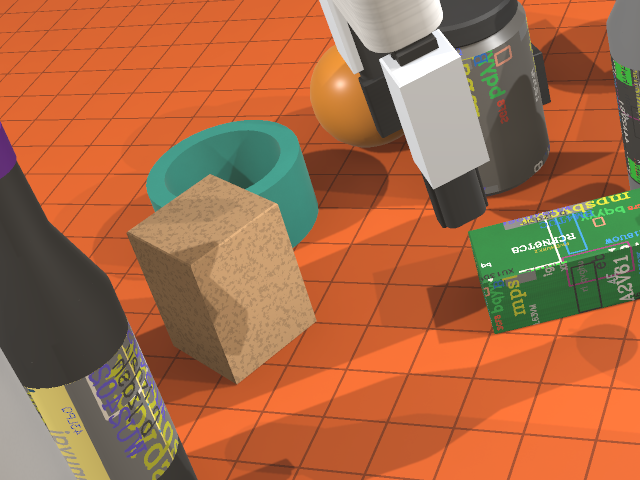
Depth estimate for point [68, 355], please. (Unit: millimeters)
595
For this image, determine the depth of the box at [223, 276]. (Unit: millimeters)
721
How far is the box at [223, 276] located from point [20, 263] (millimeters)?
161
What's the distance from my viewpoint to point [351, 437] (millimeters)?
697
